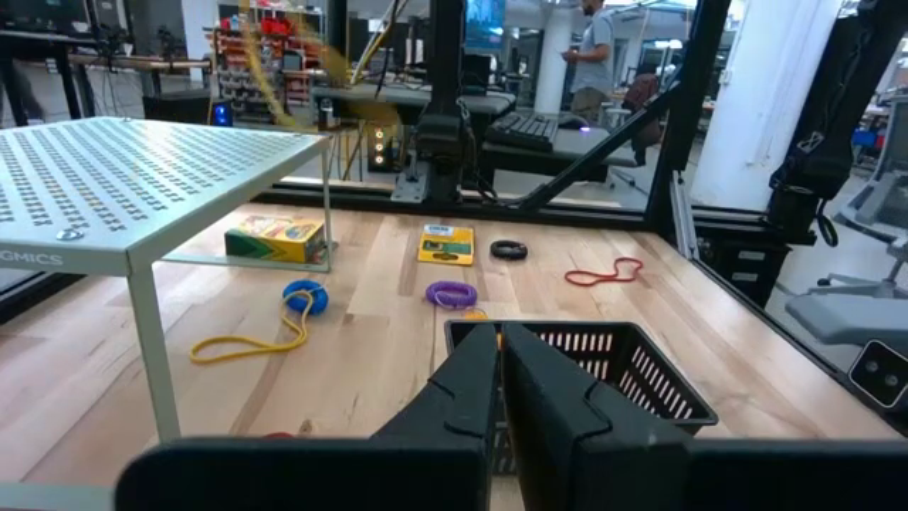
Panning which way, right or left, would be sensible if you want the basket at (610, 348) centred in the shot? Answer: right
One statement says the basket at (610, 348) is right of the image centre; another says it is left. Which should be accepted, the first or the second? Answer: the first
